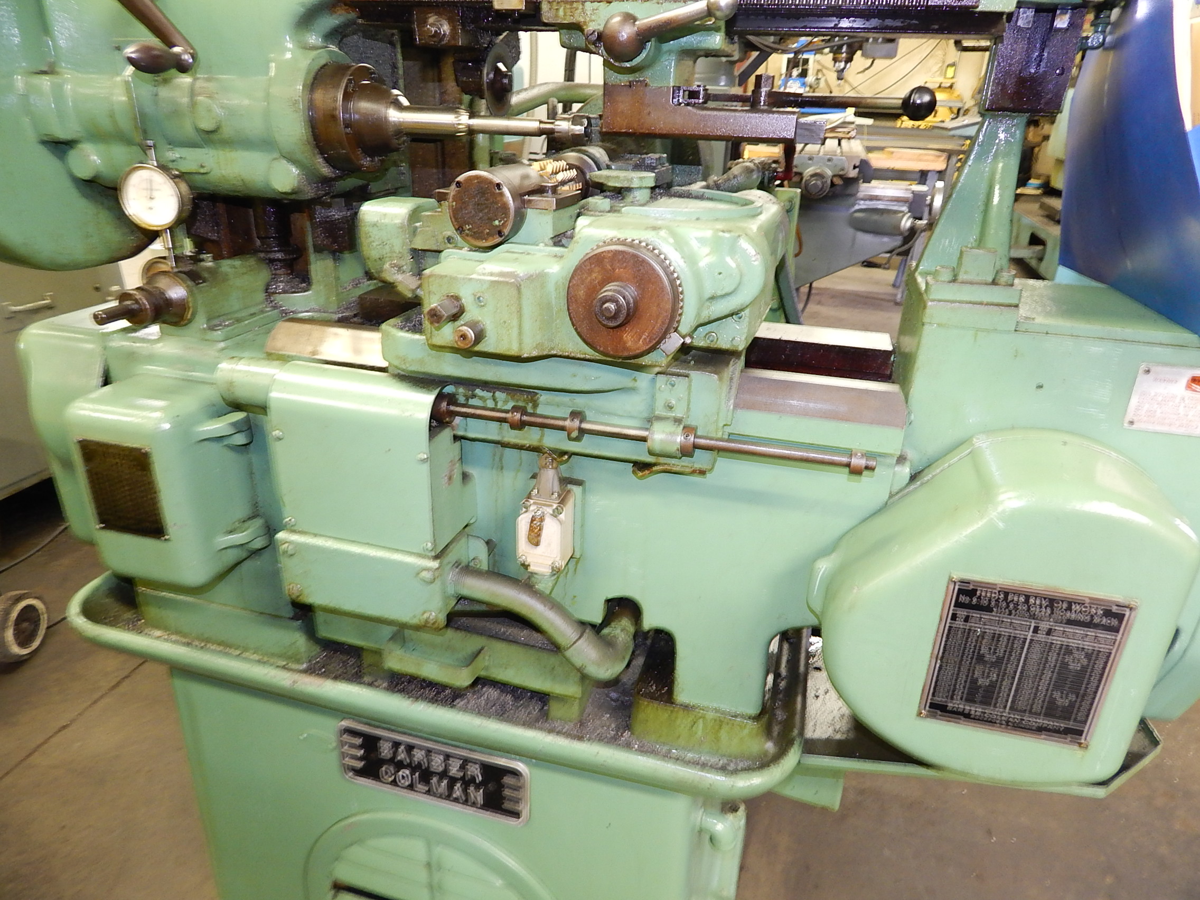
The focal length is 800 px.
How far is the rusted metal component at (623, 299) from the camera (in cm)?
63.6
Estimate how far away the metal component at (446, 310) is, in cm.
66.1
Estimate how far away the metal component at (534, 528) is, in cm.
72.4
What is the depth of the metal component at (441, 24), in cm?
92.4
